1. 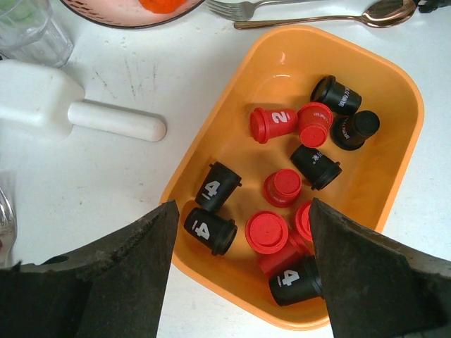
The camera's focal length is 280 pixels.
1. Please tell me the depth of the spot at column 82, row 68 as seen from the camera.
31.5 cm
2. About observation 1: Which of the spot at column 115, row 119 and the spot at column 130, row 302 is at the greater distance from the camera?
the spot at column 115, row 119
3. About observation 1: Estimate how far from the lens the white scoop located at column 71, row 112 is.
28.5 cm
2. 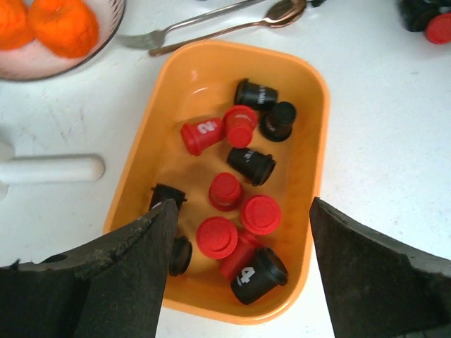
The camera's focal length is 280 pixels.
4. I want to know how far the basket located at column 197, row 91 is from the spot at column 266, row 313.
23.8 cm
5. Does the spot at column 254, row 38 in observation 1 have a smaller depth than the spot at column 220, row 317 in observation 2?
no
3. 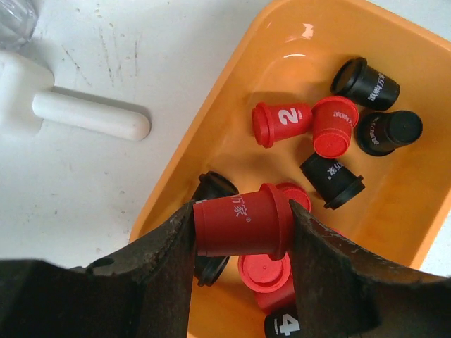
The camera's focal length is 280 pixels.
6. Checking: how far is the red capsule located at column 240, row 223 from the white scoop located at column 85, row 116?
18.5 cm
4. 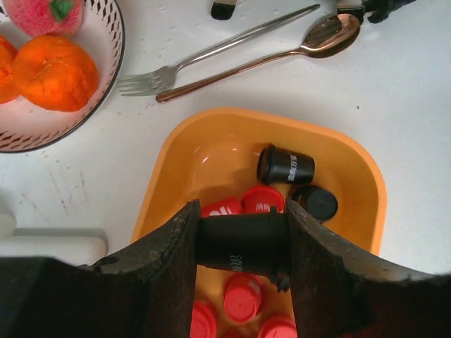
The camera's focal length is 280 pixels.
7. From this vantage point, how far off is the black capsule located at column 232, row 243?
13.0 cm
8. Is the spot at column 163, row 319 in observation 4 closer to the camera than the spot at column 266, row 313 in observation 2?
yes
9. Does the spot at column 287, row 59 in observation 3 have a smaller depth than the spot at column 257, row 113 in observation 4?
no
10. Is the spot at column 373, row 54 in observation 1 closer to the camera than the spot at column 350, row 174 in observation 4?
no
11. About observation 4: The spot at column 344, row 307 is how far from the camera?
6.5 cm
